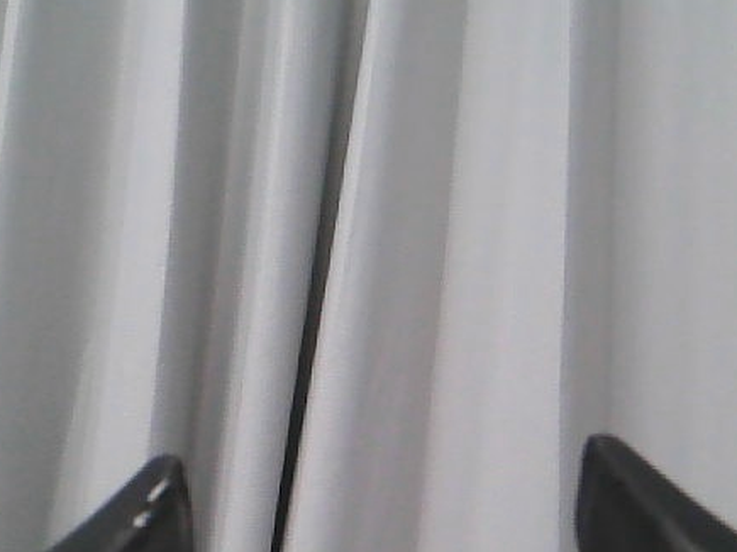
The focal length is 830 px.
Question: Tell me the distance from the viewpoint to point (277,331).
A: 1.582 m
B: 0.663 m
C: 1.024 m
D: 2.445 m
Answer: B: 0.663 m

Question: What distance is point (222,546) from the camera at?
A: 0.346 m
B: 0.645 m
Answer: B: 0.645 m

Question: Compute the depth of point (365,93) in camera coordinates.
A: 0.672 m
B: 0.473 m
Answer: A: 0.672 m

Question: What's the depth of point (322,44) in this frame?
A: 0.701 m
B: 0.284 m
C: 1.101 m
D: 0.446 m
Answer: A: 0.701 m

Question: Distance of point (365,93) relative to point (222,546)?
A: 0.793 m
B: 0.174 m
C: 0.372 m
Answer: C: 0.372 m

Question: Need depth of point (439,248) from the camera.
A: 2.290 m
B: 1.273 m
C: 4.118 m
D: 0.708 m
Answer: D: 0.708 m

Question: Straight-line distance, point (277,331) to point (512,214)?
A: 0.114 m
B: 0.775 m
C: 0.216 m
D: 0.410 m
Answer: C: 0.216 m

